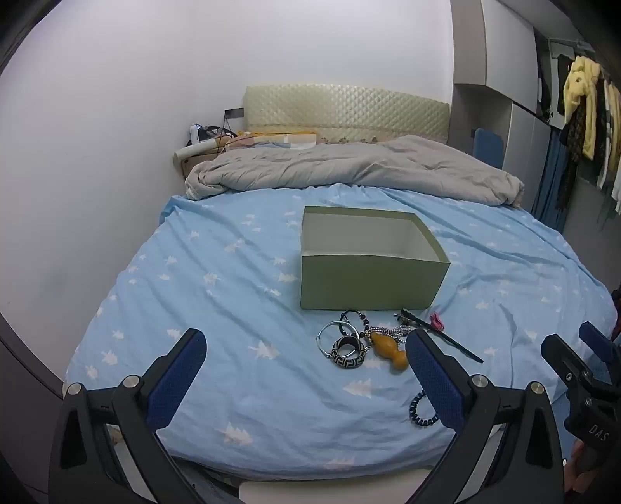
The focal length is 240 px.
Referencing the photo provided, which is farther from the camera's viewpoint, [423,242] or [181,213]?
[181,213]

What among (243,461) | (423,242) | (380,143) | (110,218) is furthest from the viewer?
(380,143)

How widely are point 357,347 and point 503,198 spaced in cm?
109.3

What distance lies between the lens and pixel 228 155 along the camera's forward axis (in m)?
1.17

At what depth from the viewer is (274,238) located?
0.59 metres

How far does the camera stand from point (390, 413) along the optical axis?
0.25 m

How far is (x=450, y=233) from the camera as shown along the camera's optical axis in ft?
1.96

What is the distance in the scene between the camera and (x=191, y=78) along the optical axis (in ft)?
4.46

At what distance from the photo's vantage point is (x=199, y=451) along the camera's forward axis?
0.678ft

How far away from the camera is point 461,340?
0.33 meters

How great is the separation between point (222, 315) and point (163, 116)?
4.958ft

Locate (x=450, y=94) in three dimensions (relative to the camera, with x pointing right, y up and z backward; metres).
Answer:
(1.316, 1.517, -1.478)

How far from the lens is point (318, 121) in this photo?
1.69m

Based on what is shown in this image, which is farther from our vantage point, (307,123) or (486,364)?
(307,123)

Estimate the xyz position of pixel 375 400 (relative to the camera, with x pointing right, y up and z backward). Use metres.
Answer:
(0.091, -0.182, -0.263)

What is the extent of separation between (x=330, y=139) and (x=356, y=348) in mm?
1826

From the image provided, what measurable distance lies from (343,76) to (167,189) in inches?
64.01
